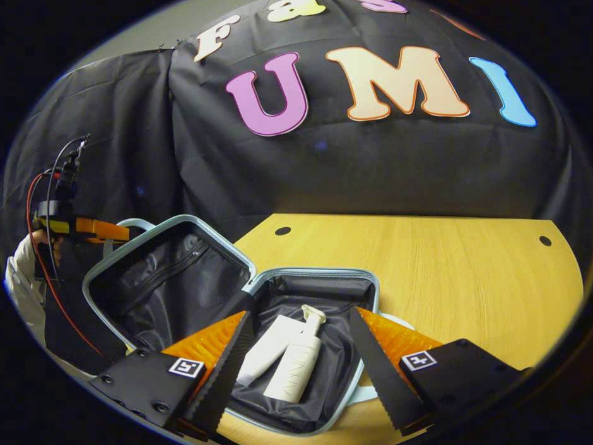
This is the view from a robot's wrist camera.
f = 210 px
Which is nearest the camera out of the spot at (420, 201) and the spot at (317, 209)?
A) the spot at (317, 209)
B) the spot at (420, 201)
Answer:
B
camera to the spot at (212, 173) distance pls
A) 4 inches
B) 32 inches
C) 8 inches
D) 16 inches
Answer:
B
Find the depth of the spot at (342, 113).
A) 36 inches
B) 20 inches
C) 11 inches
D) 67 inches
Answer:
B
